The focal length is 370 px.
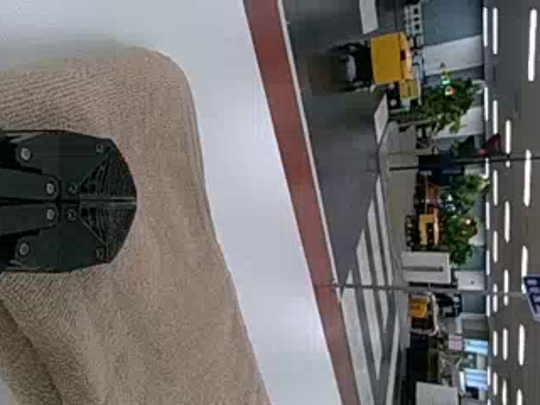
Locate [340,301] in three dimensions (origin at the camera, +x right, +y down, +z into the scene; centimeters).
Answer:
(73.0, 103.3, 384.7)

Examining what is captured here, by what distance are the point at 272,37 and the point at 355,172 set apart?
2.593 meters

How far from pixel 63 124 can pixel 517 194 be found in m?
10.369

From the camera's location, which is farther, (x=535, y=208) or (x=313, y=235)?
(x=535, y=208)

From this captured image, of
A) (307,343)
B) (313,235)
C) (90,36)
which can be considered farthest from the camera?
(313,235)

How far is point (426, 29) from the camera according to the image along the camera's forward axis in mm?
12738

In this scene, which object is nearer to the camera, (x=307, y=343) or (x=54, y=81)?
(x=54, y=81)

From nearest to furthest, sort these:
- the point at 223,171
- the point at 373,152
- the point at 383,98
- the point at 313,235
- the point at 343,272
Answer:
the point at 223,171 → the point at 313,235 → the point at 343,272 → the point at 373,152 → the point at 383,98

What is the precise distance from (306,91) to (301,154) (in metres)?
0.622

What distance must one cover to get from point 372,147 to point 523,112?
4.292m

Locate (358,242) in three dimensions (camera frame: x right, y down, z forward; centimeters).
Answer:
(113.8, 51.2, 475.2)

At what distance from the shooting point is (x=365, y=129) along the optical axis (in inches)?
224.56

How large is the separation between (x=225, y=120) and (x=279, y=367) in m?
0.316

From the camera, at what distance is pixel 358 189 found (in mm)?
4952

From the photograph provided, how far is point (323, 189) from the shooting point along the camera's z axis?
3630 mm

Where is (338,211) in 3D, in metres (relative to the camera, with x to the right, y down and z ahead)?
(0.752, 0.103, 4.070)

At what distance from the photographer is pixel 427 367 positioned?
7.989 m

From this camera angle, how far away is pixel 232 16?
391mm

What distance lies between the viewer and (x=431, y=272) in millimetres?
7212

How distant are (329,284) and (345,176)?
4.599ft

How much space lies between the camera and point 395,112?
8271 millimetres

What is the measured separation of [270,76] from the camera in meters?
2.626

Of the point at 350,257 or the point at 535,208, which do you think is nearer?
the point at 350,257
